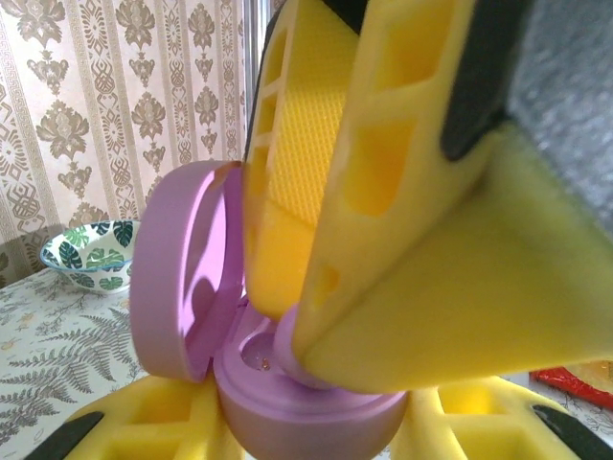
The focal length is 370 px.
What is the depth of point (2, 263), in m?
0.44
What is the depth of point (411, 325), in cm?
3.7
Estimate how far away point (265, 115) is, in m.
0.08
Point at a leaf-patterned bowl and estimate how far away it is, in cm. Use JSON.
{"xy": [92, 253], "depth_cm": 46.5}
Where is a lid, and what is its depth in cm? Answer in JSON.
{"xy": [169, 280], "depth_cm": 5.3}
